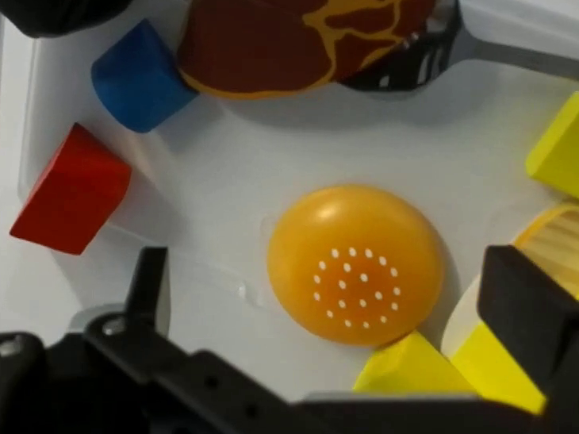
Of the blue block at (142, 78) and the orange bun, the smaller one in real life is the blue block.
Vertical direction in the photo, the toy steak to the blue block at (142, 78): down.
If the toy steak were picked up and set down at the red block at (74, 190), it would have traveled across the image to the left.
